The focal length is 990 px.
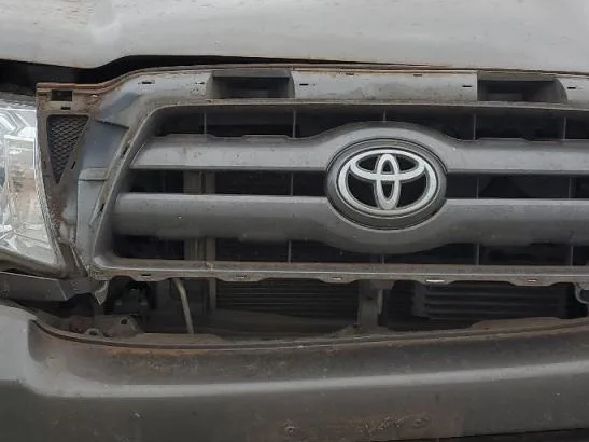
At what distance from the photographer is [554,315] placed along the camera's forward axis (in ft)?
6.20

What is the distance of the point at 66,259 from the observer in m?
1.75

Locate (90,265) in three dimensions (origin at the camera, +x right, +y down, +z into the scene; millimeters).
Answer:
(-340, 74, 1681)

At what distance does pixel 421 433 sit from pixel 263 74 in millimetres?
665

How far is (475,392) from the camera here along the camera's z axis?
1.65 metres

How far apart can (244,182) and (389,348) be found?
15.4 inches

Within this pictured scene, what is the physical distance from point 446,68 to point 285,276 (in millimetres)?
456

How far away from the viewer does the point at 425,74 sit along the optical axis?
1702mm

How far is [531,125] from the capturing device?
174cm

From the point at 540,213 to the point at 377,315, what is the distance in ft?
1.19

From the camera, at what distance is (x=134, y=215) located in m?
1.68

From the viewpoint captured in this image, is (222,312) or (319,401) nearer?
(319,401)

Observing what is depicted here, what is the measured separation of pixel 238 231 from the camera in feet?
5.47

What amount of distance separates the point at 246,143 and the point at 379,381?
455 mm

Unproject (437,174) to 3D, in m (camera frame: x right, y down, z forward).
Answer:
(0.24, -0.08, 1.62)

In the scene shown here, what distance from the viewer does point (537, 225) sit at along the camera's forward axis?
1.65 meters

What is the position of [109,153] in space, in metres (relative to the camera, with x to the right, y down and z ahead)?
(-0.32, -0.12, 1.72)

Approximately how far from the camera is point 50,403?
167 cm

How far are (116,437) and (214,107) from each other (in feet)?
1.88
